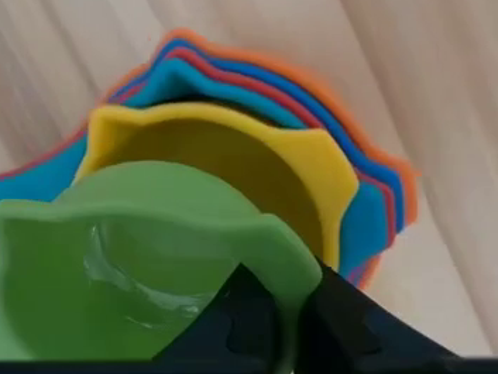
**Question:** Looking at this frame, should the TCP go left to align with the green cup at column 117, row 257?
**Answer:** yes

